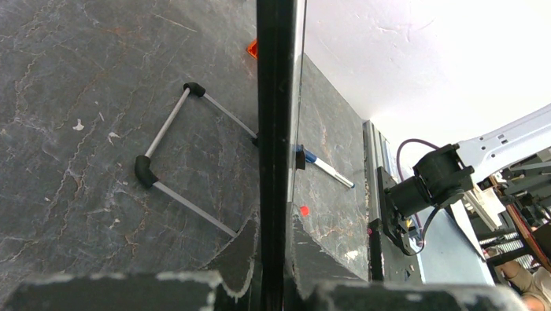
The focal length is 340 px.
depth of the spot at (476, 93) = 79.6 cm
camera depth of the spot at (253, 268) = 8.1 cm
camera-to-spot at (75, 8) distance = 30.6 cm
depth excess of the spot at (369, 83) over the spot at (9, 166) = 63.0 cm
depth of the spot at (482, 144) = 54.0 cm
